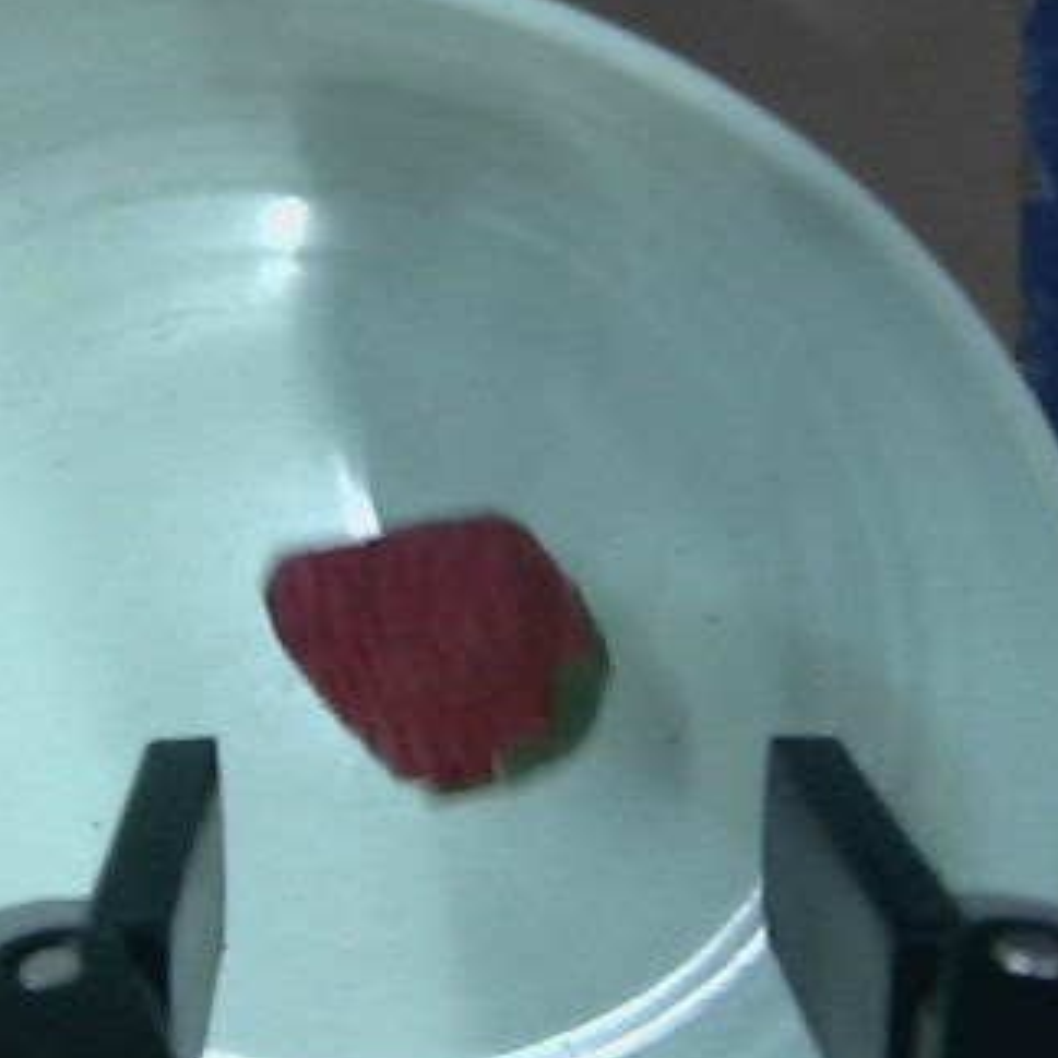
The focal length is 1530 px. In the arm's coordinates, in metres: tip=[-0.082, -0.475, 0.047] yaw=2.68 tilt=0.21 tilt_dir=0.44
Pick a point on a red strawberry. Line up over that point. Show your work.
Red strawberry: pixel (443, 637)
Going straight down, the gripper lands at: (515, 691)
Error right in the image ≈ -0.009 m
Error up in the image ≈ 0.007 m
Image right, in the arm's axes = (cos(yaw), sin(yaw)) = (cos(2.68), sin(2.68)) = (-0.895, 0.445)
Image up, in the arm's axes = (-sin(yaw), cos(yaw)) = (-0.445, -0.895)
Move = error right * image right + error up * image up = -0.009 * (-0.895, 0.445) + 0.007 * (-0.445, -0.895) = (0.005, -0.010) m
Goal = tip + move = (-0.082, -0.475) + (0.005, -0.010) = (-0.077, -0.485) m
Length of the move = sqrt(0.005^2 + (-0.010)^2) = 0.011 m
Lined up to begin with (within 0.02 m)? 0.011 < 0.02, so yes
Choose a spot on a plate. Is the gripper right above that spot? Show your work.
Plate: pixel (109, 273)
Going straight down, the gripper lands at: (515, 691)
Error right in the image ≈ -0.050 m
Error up in the image ≈ 0.048 m
Image right, in the arm's axes = (cos(yaw), sin(yaw)) = (cos(2.68), sin(2.68)) = (-0.895, 0.445)
Image up, in the arm's axes = (-sin(yaw), cos(yaw)) = (-0.445, -0.895)
Move = error right * image right + error up * image up = -0.050 * (-0.895, 0.445) + 0.048 * (-0.445, -0.895) = (0.023, -0.065) m
Goal = tip + move = (-0.082, -0.475) + (0.023, -0.065) = (-0.059, -0.540) m
Length of the move = sqrt(0.023^2 + (-0.065)^2) = 0.069 m
Lined up (within 0.02 m)? 0.069 >= 0.02, so no
